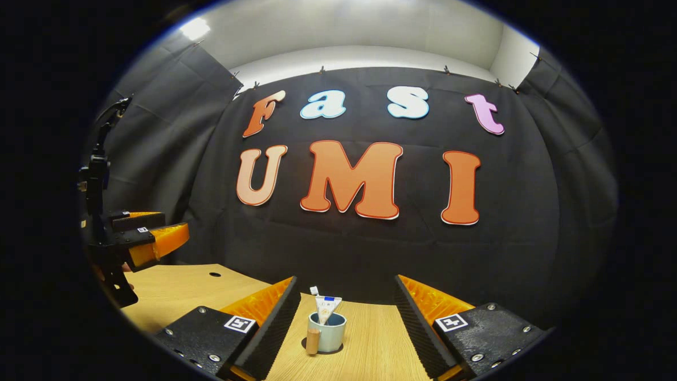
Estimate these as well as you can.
Compared to the surface at (375, 335), how much farther from the lens is the surface at (310, 218) in centimetres? Just the number.
35.4

How far off is the surface at (467, 163) from whoever took this picture in centimetres? Just the number.
54.4

Is it the surface at (451, 131) or the surface at (333, 75) that's closer to the camera?
surface at (451, 131)

I want to know how far the surface at (349, 182) is from the camera. Use centimetres. Just the number.
66.0

What's the distance from my viewpoint to the surface at (348, 246) in centimetres? Just the number.
62.9

How much is the distance from the surface at (310, 218) to the surface at (451, 131) in centimetres? Just the number.
68.6

